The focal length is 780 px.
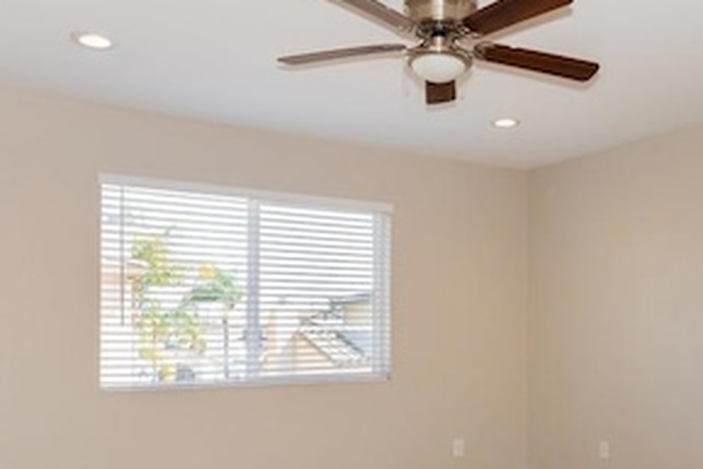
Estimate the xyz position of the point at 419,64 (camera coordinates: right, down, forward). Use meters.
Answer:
(0.26, -0.62, 2.93)

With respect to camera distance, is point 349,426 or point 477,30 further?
point 349,426

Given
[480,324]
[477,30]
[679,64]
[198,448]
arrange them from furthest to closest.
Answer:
[480,324], [198,448], [679,64], [477,30]

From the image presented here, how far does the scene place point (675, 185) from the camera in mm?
4894

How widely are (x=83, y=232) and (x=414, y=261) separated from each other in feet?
7.08

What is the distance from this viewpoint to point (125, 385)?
465 centimetres

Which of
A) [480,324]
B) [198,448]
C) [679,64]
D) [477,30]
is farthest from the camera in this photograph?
[480,324]

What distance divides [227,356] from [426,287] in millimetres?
1530

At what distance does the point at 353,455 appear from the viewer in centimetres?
525

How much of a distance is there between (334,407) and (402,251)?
1196 mm

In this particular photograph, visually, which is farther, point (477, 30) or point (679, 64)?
point (679, 64)

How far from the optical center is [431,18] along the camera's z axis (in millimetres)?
2896

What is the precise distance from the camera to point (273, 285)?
16.8 ft

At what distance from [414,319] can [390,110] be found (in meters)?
1.63

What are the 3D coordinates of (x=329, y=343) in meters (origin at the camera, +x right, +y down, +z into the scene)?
(-0.13, 0.75, 5.30)

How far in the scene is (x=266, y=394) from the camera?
502 centimetres

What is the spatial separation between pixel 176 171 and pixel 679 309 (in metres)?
3.24

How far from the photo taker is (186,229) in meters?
4.89

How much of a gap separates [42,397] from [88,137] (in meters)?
1.45

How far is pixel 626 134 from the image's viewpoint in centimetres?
504

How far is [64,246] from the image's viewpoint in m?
4.59

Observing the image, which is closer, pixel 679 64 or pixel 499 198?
pixel 679 64

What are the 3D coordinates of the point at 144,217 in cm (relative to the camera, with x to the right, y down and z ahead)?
(-116, -8, 480)
